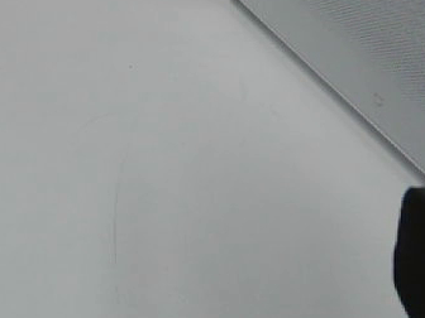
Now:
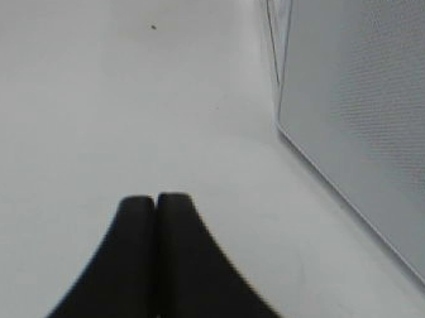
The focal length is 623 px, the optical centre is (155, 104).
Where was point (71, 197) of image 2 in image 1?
[60, 51]
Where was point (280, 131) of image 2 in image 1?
out of view
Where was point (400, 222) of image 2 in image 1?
[318, 48]
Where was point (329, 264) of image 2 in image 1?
[265, 87]
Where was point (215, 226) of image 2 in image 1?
[177, 66]
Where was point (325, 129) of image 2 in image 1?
out of view
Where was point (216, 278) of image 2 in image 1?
on the gripper
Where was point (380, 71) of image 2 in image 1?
out of view
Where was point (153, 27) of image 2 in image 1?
out of view
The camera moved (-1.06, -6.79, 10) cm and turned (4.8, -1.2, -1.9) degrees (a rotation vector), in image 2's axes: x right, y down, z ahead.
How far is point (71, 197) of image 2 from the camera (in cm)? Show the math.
In image 1: (60, 51)
Lens distortion: small
Without the rotation = (60, 51) rotated by (-4.8, 1.2, 1.9) degrees = (75, 101)
Disparity in y = 101 - 197 = -96 px
Pixels from centre = 101 - 104 = -3 px
Depth = (focal length × move down - pixels from centre × move ahead) / disparity = (623 × (-6.79) - (-3) × 10) / (-96) = (-4230.17 - (-30)) / (-96) = -4200.17 / (-96) = 43.8 cm
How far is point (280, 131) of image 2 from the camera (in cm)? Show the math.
In image 1: out of view, so can't triangulate
Estimated depth ≈ 46.2 cm
